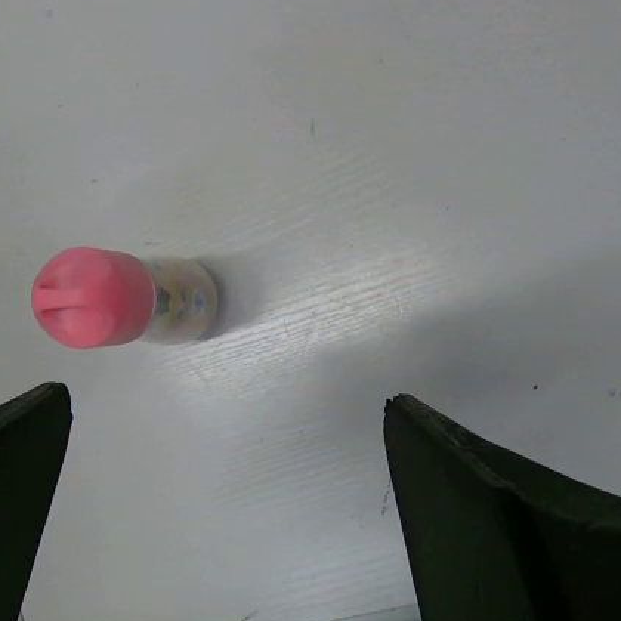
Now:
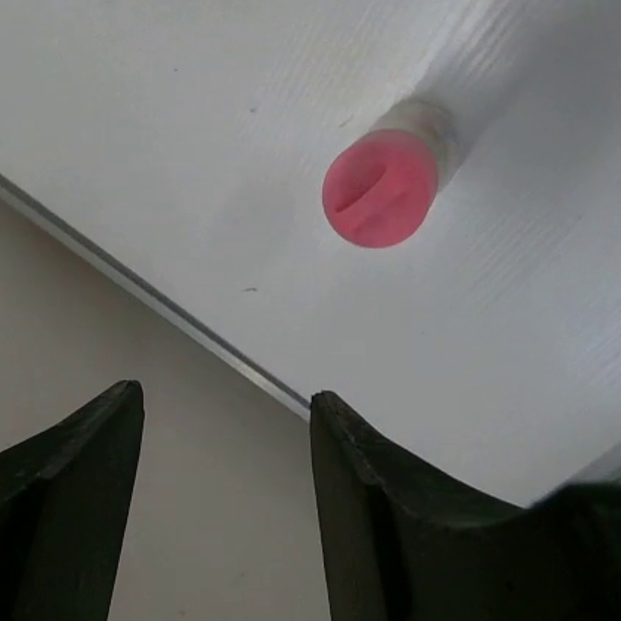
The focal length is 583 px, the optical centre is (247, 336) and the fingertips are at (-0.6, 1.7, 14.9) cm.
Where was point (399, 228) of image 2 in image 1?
[74, 335]
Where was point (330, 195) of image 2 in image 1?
[43, 273]
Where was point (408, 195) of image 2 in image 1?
[86, 311]
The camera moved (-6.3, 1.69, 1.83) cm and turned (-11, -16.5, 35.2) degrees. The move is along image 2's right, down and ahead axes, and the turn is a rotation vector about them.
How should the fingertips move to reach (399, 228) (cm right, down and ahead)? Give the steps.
In image 1: (74, 335)
Lens distortion: small
Corrected for the turn = (74, 335) rotated by (11, 16.5, -35.2) degrees = (233, 278)
Disparity in x = 233 − 399 = -166 px
Pixels from centre = 233 − 247 = -14 px
Depth = (focal length × move right − pixels from centre × move ahead) ÷ disparity = (583 × (-6.3) − (-14) × 1.83) ÷ (-166) = (-3672.9 − (-25.62)) ÷ (-166) = -3647.28 ÷ (-166) = 22.0 cm
Right of the camera = (x − centre x) × depth ÷ focal length = (399 − 247) × 22.0 ÷ 583 = 5.7 cm
Down from the camera = (y − centre y) × depth ÷ focal length = (228 − 336) × 22.0 ÷ 583 = -4.1 cm
Offset = (right, down, depth) − fingertips = (5.7, -4.1, 22.0) − (-0.6, 1.7, 14.9) = (6.3, -5.8, 7.1) cm
Between the fingers? no
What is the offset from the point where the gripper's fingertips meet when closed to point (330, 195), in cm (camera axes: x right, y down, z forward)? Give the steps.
In image 1: (43, 273)
Lens distortion: small
Corrected for the turn = (43, 273) rotated by (11, 16.5, -35.2) degrees = (175, 247)
Disparity in x = 175 − 330 = -155 px
Pixels from centre = 175 − 247 = -72 px
Depth = (focal length × move right − pixels from centre × move ahead) ÷ disparity = (583 × (-6.3) − (-72) × 1.83) ÷ (-155) = (-3672.9 − (-131.76)) ÷ (-155) = -3541.14 ÷ (-155) = 22.8 cm
Right of the camera = (x − centre x) × depth ÷ focal length = (330 − 247) × 22.8 ÷ 583 = 3.2 cm
Down from the camera = (y − centre y) × depth ÷ focal length = (195 − 336) × 22.8 ÷ 583 = -5.5 cm
Offset = (right, down, depth) − fingertips = (3.2, -5.5, 22.8) − (-0.6, 1.7, 14.9) = (3.8, -7.2, 7.9) cm
Between the fingers? no
